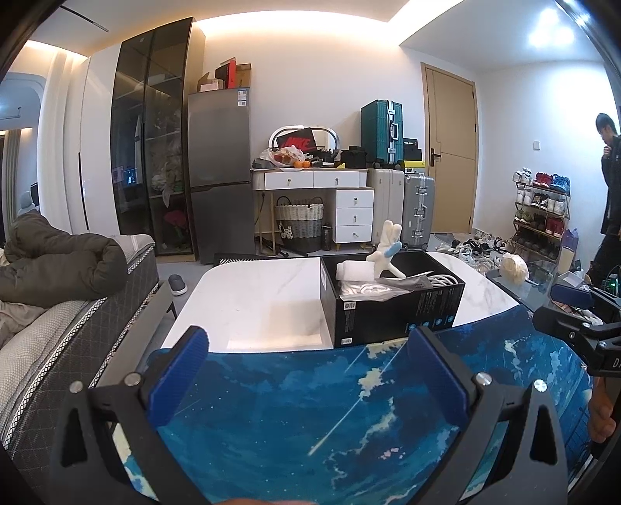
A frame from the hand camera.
Q1. Tell me the distance from the camera to the grey fridge. Answer in a sentence.
A1. The grey fridge appears at a camera distance of 1.610 meters.

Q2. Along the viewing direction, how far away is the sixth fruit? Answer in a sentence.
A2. I can't tell, because I don't see any sixth fruit.

Q3. Depth estimate for the wooden door, please. Answer in a sentence.
A3. Along the camera's viewing axis, the wooden door is 2.265 meters out.

